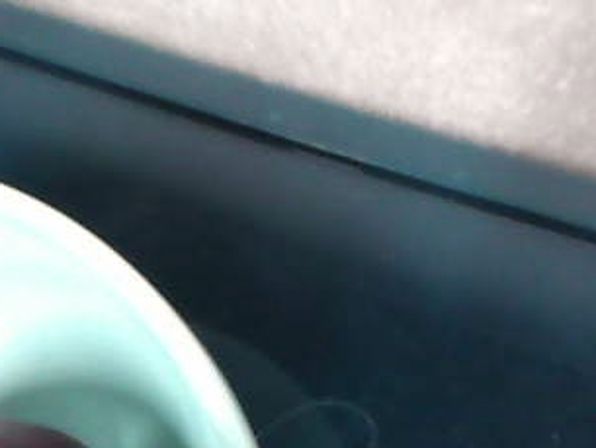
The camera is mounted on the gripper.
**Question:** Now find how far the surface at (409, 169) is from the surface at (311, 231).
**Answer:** 0.9 in.

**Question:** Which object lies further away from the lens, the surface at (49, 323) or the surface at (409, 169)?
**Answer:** The surface at (409, 169).

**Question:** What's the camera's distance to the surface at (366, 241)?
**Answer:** 6.9 in.

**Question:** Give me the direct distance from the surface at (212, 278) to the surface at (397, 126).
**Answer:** 1.9 in.

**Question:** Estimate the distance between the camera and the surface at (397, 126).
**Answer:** 7.0 in.

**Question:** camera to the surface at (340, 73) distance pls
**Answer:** 7.4 in.

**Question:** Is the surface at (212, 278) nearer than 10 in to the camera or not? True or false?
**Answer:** True.

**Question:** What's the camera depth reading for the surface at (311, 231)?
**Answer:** 7.0 in.

